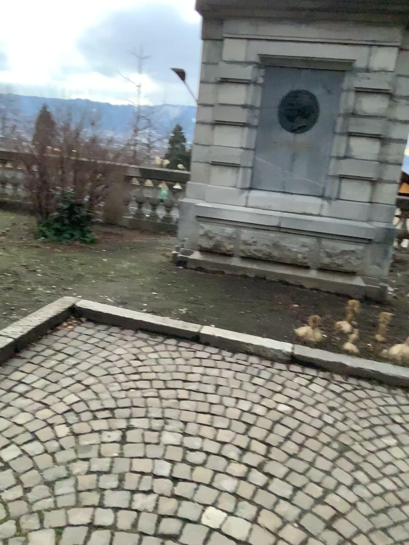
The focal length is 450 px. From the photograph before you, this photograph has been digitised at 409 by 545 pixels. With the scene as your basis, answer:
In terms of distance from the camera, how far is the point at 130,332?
139 inches

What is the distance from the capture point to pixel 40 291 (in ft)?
12.6

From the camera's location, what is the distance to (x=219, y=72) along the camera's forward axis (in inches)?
187

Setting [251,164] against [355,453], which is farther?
[251,164]

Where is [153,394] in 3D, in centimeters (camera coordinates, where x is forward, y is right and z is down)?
(271, -30, 77)

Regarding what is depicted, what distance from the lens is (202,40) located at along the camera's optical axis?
4789mm

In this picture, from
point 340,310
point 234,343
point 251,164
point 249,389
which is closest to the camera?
point 249,389

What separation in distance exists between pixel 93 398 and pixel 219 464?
843 millimetres

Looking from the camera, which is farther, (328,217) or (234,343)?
(328,217)

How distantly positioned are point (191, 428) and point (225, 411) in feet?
0.89

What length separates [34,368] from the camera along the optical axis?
2.84 meters

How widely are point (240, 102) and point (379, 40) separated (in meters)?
1.44

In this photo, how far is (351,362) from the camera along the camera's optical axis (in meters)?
3.24

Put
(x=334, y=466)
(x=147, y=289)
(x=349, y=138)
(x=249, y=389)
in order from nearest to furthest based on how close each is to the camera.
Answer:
(x=334, y=466) < (x=249, y=389) < (x=147, y=289) < (x=349, y=138)

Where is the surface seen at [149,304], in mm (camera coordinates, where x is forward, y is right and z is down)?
(3932, -477, 331)

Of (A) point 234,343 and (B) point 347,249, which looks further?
(B) point 347,249

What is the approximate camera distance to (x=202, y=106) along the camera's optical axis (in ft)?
16.0

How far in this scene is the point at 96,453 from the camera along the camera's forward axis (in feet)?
7.06

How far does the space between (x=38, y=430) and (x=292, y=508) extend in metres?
1.28

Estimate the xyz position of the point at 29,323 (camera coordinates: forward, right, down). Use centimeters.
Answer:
(323, -125, 41)

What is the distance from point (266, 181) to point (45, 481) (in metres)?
3.80

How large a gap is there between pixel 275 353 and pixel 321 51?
121 inches

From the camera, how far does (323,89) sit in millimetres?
4633
